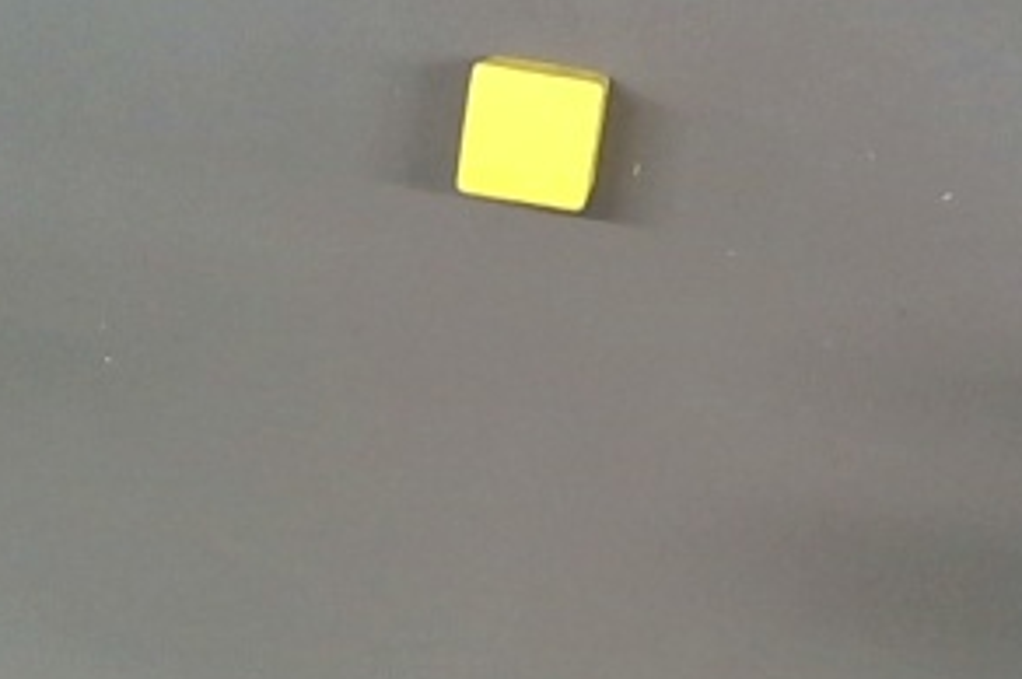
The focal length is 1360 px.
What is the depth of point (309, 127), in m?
0.557
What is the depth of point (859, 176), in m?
0.560
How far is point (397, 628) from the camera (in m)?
0.606
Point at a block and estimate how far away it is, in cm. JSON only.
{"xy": [533, 134], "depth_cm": 51.0}
